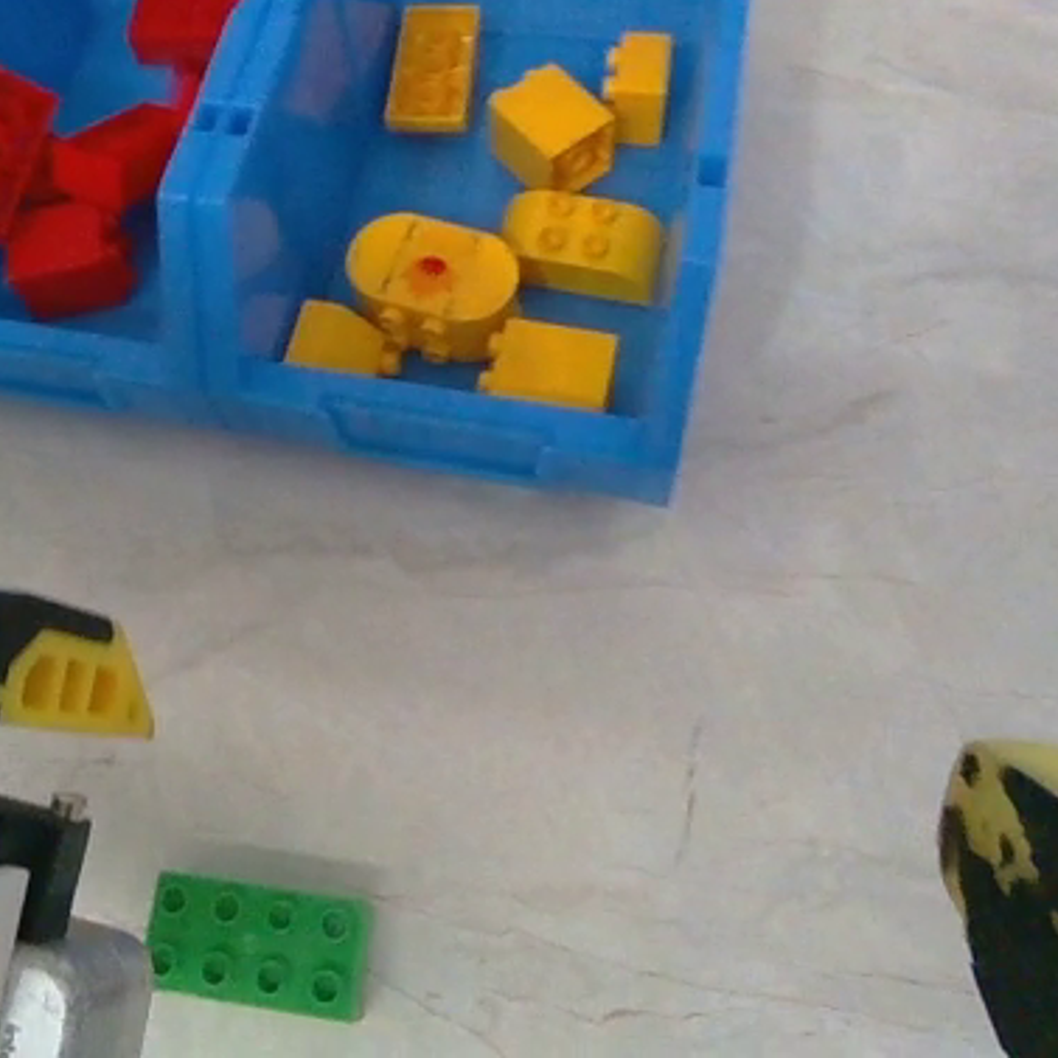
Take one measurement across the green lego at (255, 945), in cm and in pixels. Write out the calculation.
Physical span ≈ 6.5 cm
Edges: (147, 929), (366, 962)
Apparent span = sqrt((366 - 147)^2 + (962 - 929)^2) = 221 px
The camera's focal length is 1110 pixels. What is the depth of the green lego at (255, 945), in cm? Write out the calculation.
Depth = focal length * physical span / apparent span = 1110 * 6.5 / 221 = 32.6 cm
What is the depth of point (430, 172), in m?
0.458
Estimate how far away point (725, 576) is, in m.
0.367
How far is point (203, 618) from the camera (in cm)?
38.3
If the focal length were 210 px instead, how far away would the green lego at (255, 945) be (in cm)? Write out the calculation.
Depth = focal length * physical span / apparent span = 210 * 6.5 / 221 = 6.2 cm
